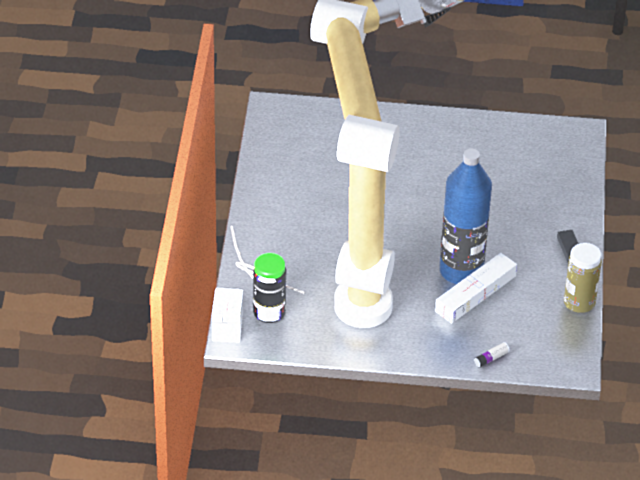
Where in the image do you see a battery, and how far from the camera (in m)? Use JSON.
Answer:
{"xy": [491, 354], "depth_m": 4.698}

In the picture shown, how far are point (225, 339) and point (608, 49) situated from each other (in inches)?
78.29

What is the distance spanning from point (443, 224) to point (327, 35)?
42.7 cm

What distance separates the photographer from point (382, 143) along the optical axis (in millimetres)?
4417

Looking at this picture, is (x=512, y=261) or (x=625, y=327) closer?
(x=512, y=261)

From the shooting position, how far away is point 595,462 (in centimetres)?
539.7

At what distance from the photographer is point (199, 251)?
522.4 centimetres

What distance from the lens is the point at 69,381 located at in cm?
552.8

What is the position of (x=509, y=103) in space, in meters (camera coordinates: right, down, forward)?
(0.474, -0.341, 6.205)

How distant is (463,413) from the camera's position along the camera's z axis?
5487 millimetres

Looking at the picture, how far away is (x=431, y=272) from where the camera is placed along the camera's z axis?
487.4 centimetres

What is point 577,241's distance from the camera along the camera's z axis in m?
4.917

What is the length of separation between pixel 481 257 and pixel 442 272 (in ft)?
0.293

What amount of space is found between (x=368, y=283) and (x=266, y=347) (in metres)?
0.232

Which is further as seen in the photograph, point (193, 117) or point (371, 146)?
point (193, 117)

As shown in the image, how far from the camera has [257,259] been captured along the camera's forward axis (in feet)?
15.407

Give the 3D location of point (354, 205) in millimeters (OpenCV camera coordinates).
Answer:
(63, -63, 4558)

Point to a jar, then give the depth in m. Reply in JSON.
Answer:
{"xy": [582, 278], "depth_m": 4.731}
